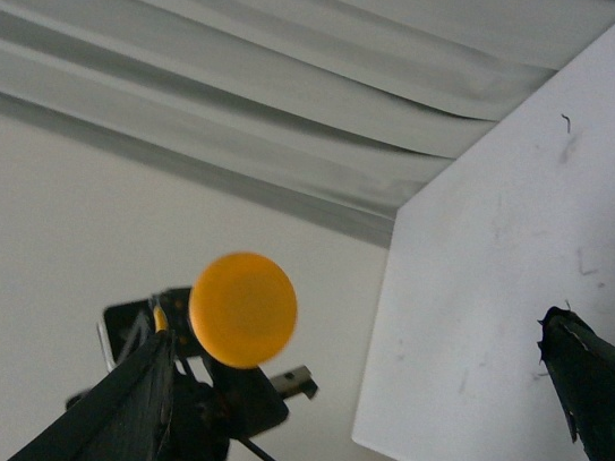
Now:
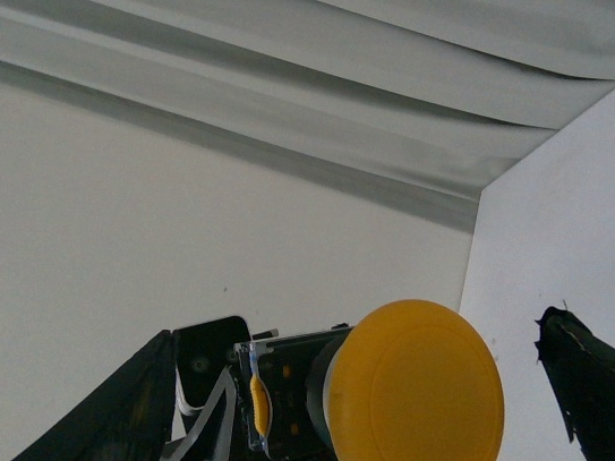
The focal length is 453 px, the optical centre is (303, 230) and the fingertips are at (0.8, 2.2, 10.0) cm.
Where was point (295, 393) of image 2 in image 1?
[182, 317]
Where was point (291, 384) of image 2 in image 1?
[180, 312]
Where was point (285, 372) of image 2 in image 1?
[177, 304]
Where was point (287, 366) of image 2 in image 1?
[178, 301]
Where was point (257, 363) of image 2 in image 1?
[159, 300]
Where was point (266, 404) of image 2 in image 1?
[163, 320]
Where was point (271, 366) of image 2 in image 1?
[168, 300]
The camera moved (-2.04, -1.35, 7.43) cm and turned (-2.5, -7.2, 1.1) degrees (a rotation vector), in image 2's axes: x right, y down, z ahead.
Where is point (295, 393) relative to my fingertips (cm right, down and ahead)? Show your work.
Same point in image 1: (182, 317)
Lens distortion: small
With the camera's turn undone = (182, 317) rotated by (2.5, 7.2, -1.1) degrees = (243, 296)
Shift in y = 296 - 393 = -97 px
Pixels from centre = 296 - 230 = 66 px
Depth = (focal length × move down - pixels from centre × move ahead) / shift = (453 × (-1.35) - 66 × 7.43) / (-97) = (-611.55 - 490.38) / (-97) = -1101.93 / (-97) = 11.4 cm
Right of the camera = (x - centre x) × depth / focal length = (295 - 303) × 11.4 / 453 = -0.2 cm
Down from the camera = (y - centre y) × depth / focal length = (393 - 230) × 11.4 / 453 = 4.1 cm
From the fingertips = (right, down, depth) - fingertips = (-0.2, 4.1, 11.4) - (0.8, 2.2, 10.0) = (-1.0, 1.9, 1.4) cm
Would closing now pinch that exact spot? no
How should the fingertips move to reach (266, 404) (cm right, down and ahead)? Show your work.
Same point in image 1: (163, 320)
Lens distortion: small
With the camera's turn undone = (163, 320) rotated by (2.5, 7.2, -1.1) degrees = (226, 299)
Shift in y = 299 - 404 = -105 px
Pixels from centre = 299 - 230 = 69 px
Depth = (focal length × move down - pixels from centre × move ahead) / shift = (453 × (-1.35) - 69 × 7.43) / (-105) = (-611.55 - 512.67) / (-105) = -1124.22 / (-105) = 10.7 cm
Right of the camera = (x - centre x) × depth / focal length = (266 - 303) × 10.7 / 453 = -0.9 cm
Down from the camera = (y - centre y) × depth / focal length = (404 - 230) × 10.7 / 453 = 4.1 cm
From the fingertips = (right, down, depth) - fingertips = (-0.9, 4.1, 10.7) - (0.8, 2.2, 10.0) = (-1.7, 1.9, 0.7) cm
Would closing now pinch that exact spot? no
